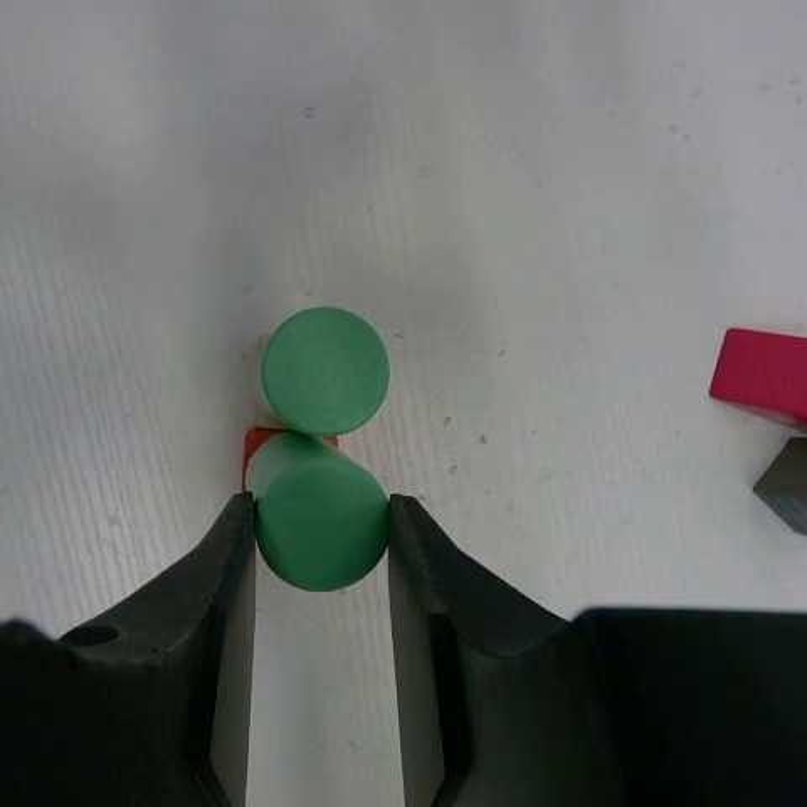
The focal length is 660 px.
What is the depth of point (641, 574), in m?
0.255
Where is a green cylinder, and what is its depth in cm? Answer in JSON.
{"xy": [325, 508], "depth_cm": 13.9}
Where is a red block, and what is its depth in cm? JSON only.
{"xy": [780, 377], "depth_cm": 24.5}
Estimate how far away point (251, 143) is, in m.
0.231
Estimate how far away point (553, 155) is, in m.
0.248
